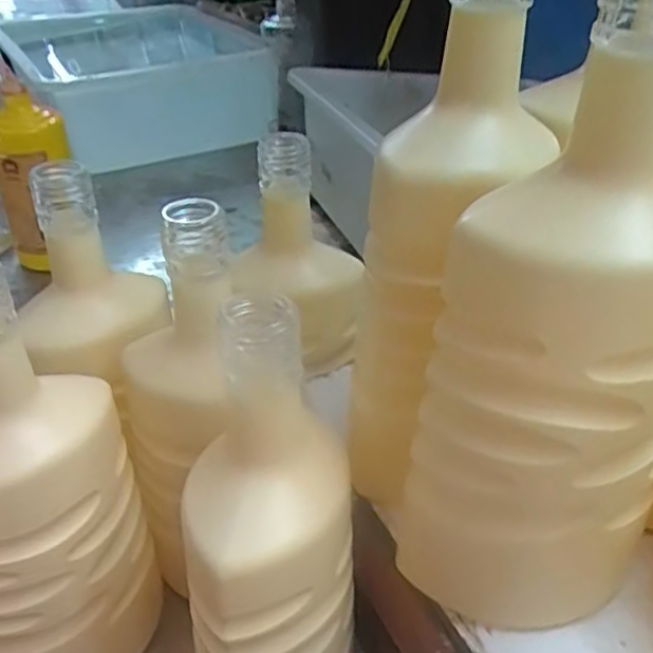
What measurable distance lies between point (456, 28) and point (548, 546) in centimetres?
20.1

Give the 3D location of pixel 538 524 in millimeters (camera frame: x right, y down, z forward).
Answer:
(79, 74, 259)

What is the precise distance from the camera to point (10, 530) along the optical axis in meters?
0.31

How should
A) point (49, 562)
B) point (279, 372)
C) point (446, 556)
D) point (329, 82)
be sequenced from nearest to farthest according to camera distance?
point (279, 372) < point (446, 556) < point (49, 562) < point (329, 82)

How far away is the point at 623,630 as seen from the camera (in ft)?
0.95

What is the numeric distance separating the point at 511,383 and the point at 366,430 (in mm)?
117

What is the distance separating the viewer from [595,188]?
0.717ft

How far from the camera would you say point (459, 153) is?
0.28 m

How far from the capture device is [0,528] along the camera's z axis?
1.014 ft

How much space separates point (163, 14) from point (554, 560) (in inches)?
34.15

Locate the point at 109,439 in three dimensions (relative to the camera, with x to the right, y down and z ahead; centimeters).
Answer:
(-10.6, 5.5, 34.3)

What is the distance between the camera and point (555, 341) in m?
0.22

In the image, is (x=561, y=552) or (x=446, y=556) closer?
(x=561, y=552)

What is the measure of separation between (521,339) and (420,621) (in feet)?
0.54

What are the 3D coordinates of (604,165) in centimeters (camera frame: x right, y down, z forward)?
(8.6, -5.0, 21.5)

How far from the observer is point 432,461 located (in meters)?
0.28

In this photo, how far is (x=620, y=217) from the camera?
0.21 meters

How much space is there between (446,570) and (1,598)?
0.681 ft

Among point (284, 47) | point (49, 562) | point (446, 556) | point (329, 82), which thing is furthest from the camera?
point (284, 47)

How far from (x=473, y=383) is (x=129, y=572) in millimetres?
237

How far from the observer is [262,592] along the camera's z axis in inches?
10.77

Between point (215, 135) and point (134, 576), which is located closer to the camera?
point (134, 576)

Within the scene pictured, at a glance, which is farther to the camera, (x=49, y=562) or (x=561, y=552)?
(x=49, y=562)
